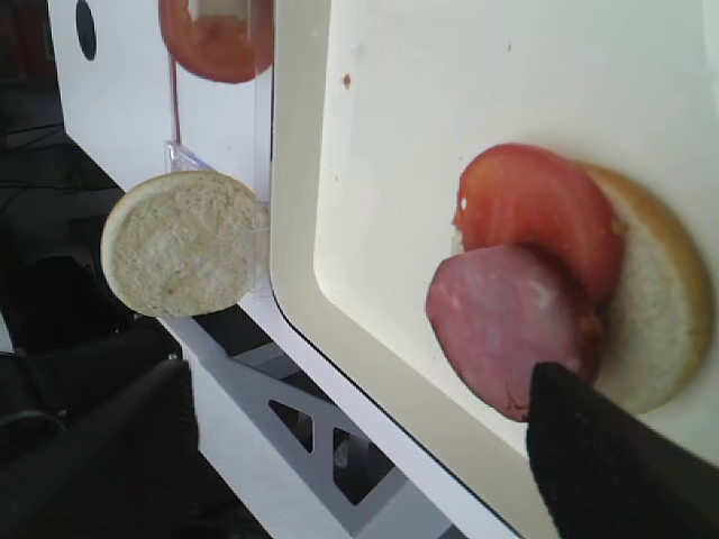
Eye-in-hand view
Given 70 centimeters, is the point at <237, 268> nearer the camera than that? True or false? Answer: True.
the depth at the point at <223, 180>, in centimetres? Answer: Roughly 30.4 centimeters.
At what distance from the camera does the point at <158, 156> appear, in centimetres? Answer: Roughly 46.2 centimeters.
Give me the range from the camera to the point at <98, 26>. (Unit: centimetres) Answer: Roughly 51.6 centimeters.
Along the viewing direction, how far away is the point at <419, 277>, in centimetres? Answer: Roughly 24.4 centimeters.
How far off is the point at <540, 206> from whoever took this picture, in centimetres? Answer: Roughly 16.0 centimeters.
